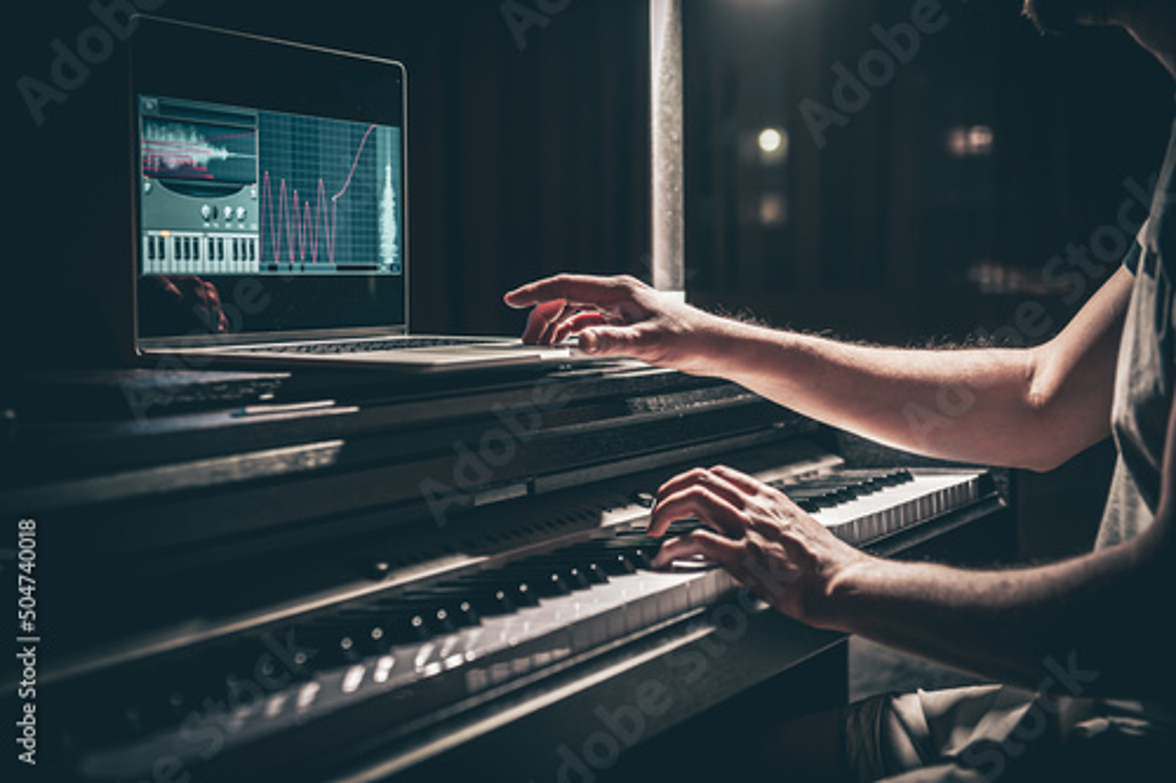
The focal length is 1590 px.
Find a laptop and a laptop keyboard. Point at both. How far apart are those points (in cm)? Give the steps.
Laptop: pixel (276, 210), depth ≈ 109.9 cm
Laptop keyboard: pixel (372, 344), depth ≈ 110.7 cm
Gap across the image ≈ 11.4 cm
Depth gap = 110.7 − 109.9 = 0.8 cm
Distance = √(gap across the image² + depth gap²) = √(11.4² + 0.8²) = 11.4 cm
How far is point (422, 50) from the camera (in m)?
1.316
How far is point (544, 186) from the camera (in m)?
1.397
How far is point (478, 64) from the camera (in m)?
1.339
